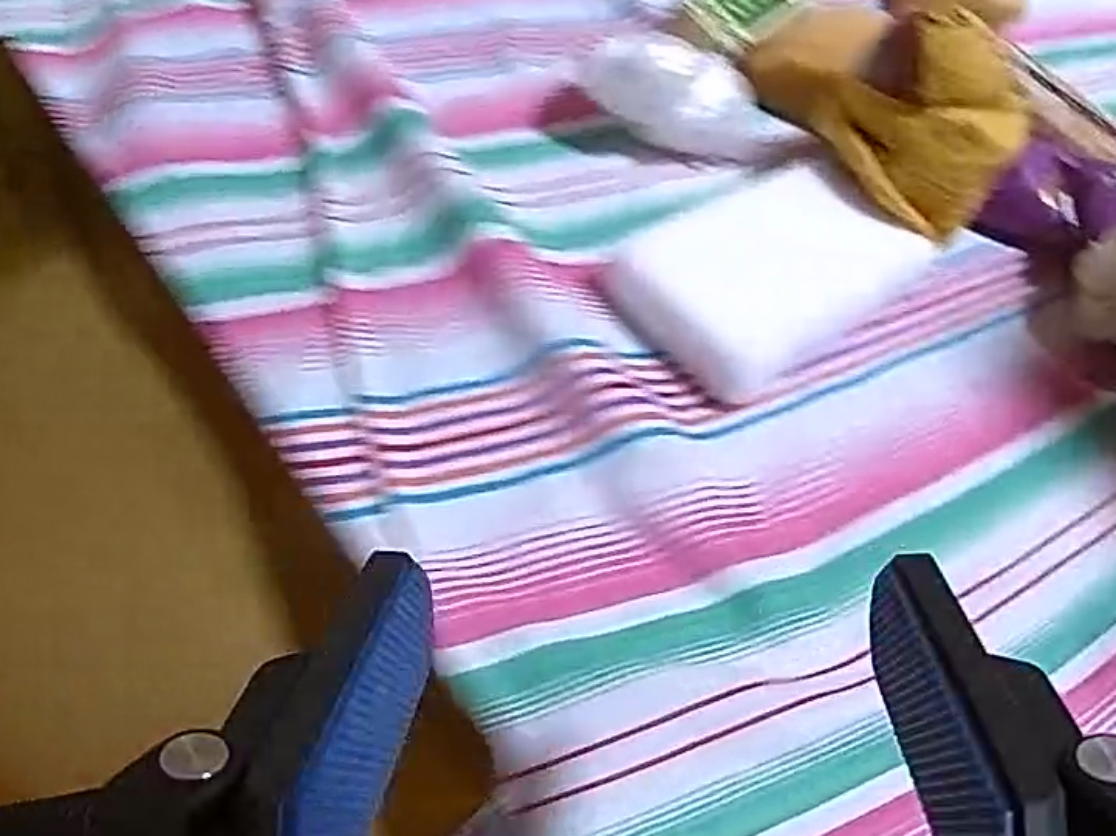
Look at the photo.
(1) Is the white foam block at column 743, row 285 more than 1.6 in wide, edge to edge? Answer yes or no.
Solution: yes
